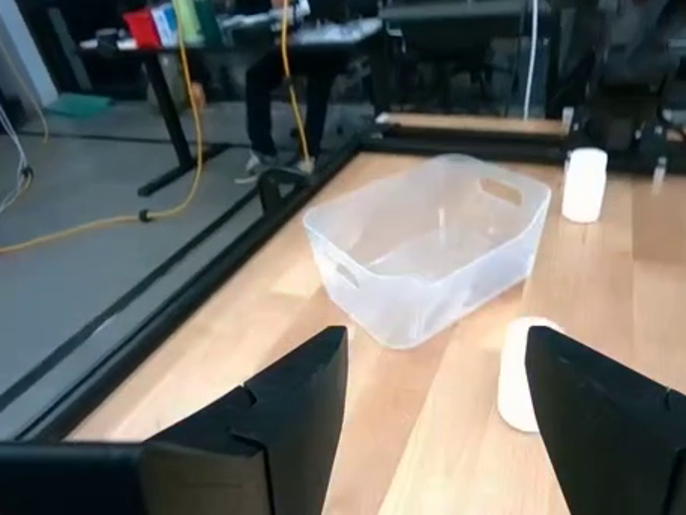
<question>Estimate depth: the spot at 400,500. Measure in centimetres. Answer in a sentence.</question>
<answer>Looking through the camera, the spot at 400,500 is about 29.0 centimetres away.</answer>
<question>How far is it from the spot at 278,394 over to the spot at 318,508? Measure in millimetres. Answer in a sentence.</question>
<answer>The straight-line distance between the spot at 278,394 and the spot at 318,508 is 25 millimetres.</answer>
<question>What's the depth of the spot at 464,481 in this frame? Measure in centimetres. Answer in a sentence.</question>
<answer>In this image, the depth of the spot at 464,481 is roughly 29.4 centimetres.</answer>
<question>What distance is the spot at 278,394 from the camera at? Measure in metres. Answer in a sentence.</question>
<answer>The spot at 278,394 has a depth from the camera of 0.073 metres.</answer>
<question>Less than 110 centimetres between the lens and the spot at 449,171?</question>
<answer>Yes.</answer>
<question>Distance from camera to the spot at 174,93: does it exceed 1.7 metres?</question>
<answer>Yes.</answer>
